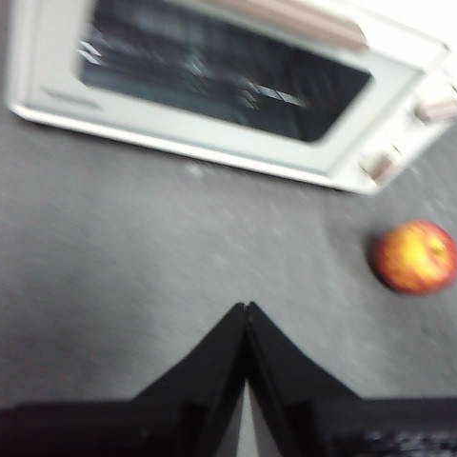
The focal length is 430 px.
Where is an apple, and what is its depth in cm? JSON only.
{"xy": [417, 255], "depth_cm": 42.1}
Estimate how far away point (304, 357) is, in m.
0.095
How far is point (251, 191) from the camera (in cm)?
44.6
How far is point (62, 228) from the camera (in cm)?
33.2
